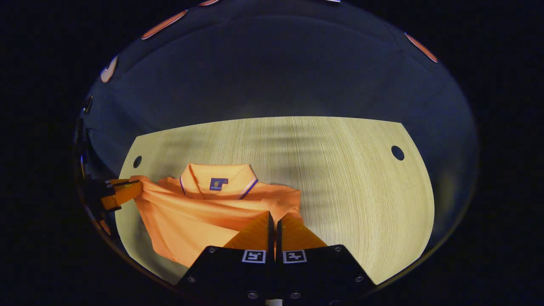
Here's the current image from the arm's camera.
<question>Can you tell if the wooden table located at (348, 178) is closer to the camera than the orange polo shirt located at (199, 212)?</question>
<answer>no</answer>
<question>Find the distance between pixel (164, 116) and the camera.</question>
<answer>about 311 mm</answer>
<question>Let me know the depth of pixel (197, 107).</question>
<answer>about 302 mm</answer>
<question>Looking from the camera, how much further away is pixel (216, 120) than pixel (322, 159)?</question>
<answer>about 77 mm</answer>
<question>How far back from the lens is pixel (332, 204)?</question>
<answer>about 223 mm</answer>
